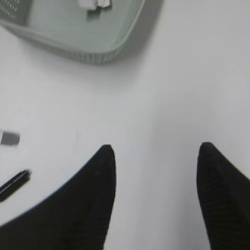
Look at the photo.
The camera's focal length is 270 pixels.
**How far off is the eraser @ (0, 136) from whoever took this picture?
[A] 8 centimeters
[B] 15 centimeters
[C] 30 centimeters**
[C]

